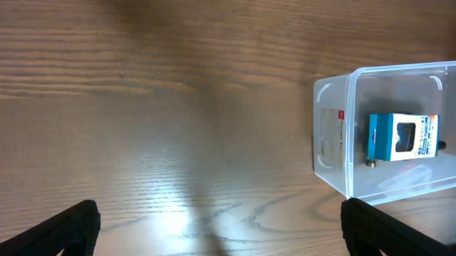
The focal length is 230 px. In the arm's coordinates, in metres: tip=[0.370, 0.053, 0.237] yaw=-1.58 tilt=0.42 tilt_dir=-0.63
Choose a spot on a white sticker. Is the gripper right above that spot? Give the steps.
White sticker: pixel (329, 131)
Going straight down, the gripper lands at: (185, 131)
Gap right in the picture ≈ 0.206 m
Gap up in the picture ≈ 0.002 m
Picture right, in the arm's axes = (cos(yaw), sin(yaw)) = (cos(-1.58), sin(-1.58)) = (-0.009, -1.000)
Picture up, in the arm's axes = (-sin(yaw), cos(yaw)) = (1.000, -0.009)
Move = gap right * picture right + gap up * picture up = 0.206 * (-0.009, -1.000) + 0.002 * (1.000, -0.009) = (0.000, -0.206) m
Goal = tip + move = (0.370, 0.053) + (0.000, -0.206) = (0.370, -0.153) m
Length of the move = sqrt(0.000^2 + (-0.206)^2) = 0.206 m
Lined up (within 0.02 m)? 0.206 >= 0.02, so no
